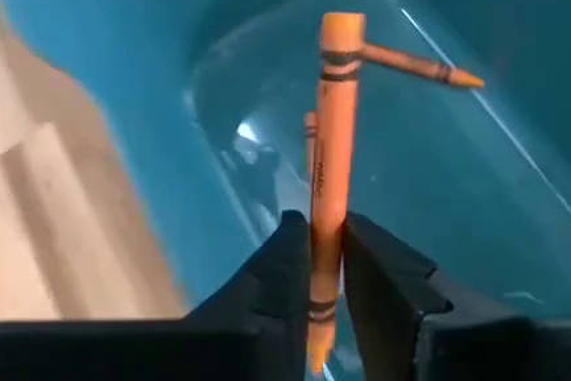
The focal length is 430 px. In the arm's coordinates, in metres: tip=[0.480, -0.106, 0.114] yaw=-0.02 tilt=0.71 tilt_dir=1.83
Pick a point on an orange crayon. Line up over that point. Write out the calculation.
Orange crayon: pixel (327, 157)
Spot straight below the gripper: (330, 230)
Gap right in the picture ≈ 0.003 m
Gap up in the picture ≈ 0.013 m
Picture right, in the arm's axes = (cos(yaw), sin(yaw)) = (cos(-0.02), sin(-0.02)) = (1.000, -0.020)
Picture up, in the arm's axes = (-sin(yaw), cos(yaw)) = (0.020, 1.000)
Move = gap right × picture right + gap up × picture up = 0.003 × (1.000, -0.020) + 0.013 × (0.020, 1.000) = (0.003, 0.013) m
New position = tip + move = (0.480, -0.106) + (0.003, 0.013) = (0.483, -0.093) m
Length of the move = √(0.003² + 0.013²) = 0.013 m
Already lined up (within 0.02 m)? 0.013 < 0.02, so yes
